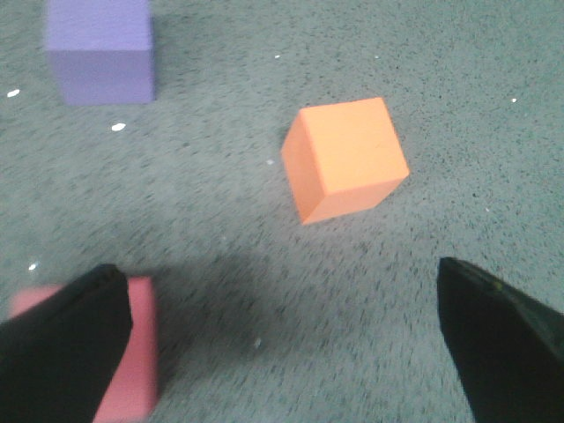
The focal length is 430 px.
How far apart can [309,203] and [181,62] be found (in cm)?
15.5

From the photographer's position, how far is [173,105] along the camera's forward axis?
1.055ft

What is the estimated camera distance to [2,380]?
0.198ft

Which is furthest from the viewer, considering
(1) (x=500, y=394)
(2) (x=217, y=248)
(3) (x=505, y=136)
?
(3) (x=505, y=136)

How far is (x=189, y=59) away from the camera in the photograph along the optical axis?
13.37 inches

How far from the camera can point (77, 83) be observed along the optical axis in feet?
0.924

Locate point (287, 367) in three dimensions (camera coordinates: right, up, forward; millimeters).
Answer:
(3, -109, 271)

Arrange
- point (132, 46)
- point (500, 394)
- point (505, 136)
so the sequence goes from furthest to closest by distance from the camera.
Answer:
1. point (505, 136)
2. point (132, 46)
3. point (500, 394)

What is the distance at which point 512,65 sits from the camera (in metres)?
0.411

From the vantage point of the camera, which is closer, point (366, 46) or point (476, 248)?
point (476, 248)

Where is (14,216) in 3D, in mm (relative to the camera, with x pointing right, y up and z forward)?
(-166, -15, 270)

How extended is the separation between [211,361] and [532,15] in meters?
0.452

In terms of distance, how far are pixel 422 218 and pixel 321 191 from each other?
0.111m

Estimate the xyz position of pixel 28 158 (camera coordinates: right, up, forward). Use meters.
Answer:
(-0.166, 0.022, 0.285)

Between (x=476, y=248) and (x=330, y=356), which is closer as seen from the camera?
(x=330, y=356)

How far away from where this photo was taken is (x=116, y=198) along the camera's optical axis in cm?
28.7

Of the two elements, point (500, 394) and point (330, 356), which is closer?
point (500, 394)

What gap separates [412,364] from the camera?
287 millimetres

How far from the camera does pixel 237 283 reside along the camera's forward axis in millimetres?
283

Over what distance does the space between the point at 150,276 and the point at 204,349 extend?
0.185 feet

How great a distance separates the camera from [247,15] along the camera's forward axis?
36.9 centimetres

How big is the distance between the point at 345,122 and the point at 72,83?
17.7 centimetres

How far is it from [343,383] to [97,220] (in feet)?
0.615
